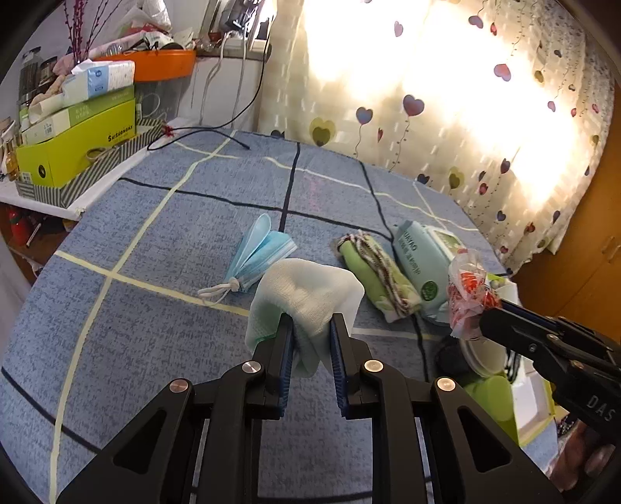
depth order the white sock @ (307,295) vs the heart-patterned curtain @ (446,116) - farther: the heart-patterned curtain
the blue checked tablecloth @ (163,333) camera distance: 163 millimeters
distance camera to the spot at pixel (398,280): 246 millimeters
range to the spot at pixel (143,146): 364 millimeters
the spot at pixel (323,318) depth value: 115 millimeters
